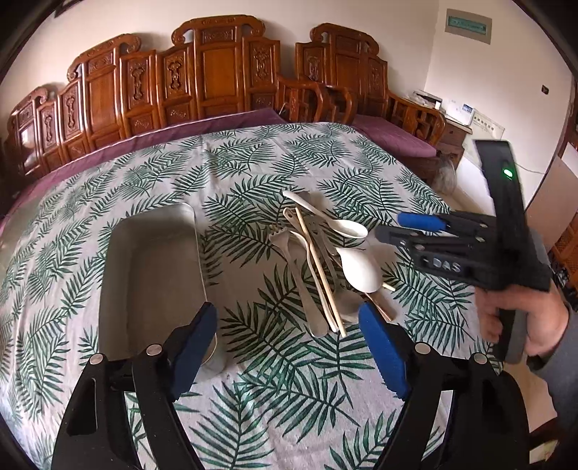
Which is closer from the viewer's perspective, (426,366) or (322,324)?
(426,366)

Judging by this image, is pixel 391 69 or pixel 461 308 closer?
pixel 461 308

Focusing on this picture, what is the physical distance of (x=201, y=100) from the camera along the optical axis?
95.6 cm

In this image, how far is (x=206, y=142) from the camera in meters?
0.521

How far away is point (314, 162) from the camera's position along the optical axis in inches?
18.56

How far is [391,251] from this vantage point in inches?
12.22

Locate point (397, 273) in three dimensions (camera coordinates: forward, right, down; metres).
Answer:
(0.283, 0.151, 0.037)

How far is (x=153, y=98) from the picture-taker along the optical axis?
837 mm

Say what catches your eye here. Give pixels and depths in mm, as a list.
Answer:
- metal fork (289, 249): 298 mm
- grey rectangular tray (151, 267): 252 mm

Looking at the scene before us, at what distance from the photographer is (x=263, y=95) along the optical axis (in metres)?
1.056

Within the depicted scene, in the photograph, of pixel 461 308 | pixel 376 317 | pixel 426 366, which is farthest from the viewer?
pixel 461 308

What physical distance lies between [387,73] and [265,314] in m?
1.861

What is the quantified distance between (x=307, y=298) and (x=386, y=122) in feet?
4.714

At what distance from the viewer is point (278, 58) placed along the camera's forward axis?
3.100 ft

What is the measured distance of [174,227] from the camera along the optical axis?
281 mm

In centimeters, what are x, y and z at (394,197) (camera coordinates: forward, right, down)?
(40.9, 21.5, -9.9)

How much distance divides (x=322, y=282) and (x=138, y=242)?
25.5 cm

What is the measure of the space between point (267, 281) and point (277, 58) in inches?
51.57
